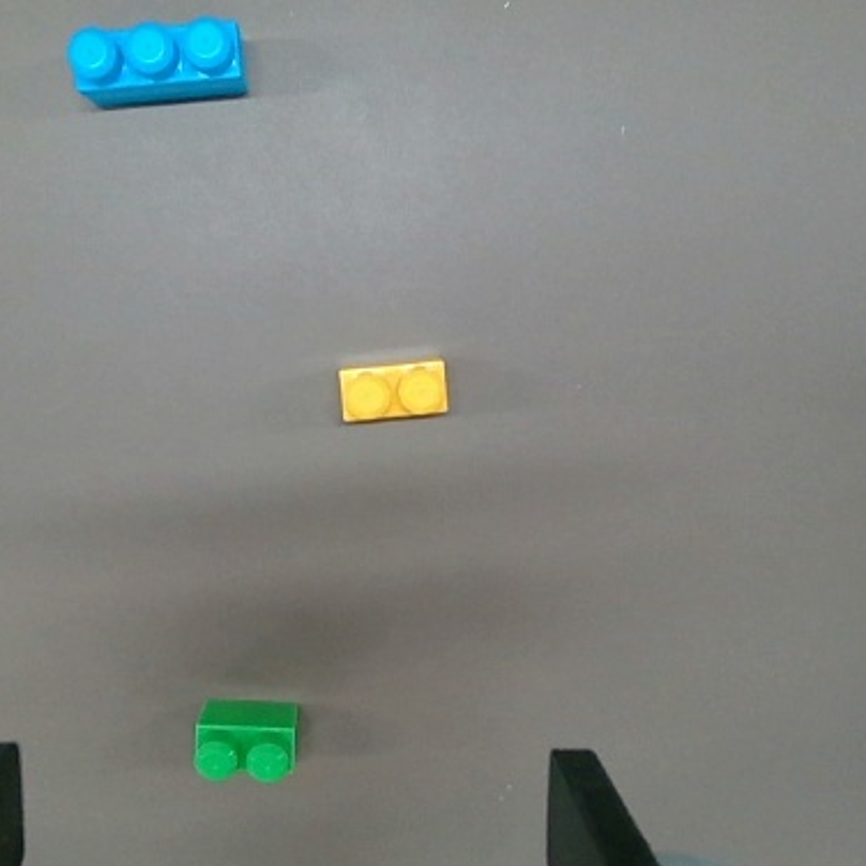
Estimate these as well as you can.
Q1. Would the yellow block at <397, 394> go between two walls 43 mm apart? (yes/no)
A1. Yes

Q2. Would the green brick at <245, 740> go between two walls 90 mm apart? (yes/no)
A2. Yes

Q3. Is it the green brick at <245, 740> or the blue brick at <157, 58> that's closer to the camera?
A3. blue brick

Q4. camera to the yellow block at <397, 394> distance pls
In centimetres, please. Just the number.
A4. 52.8

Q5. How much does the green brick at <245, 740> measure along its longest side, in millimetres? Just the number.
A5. 65

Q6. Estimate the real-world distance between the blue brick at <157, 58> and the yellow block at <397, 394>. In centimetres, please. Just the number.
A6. 22.9

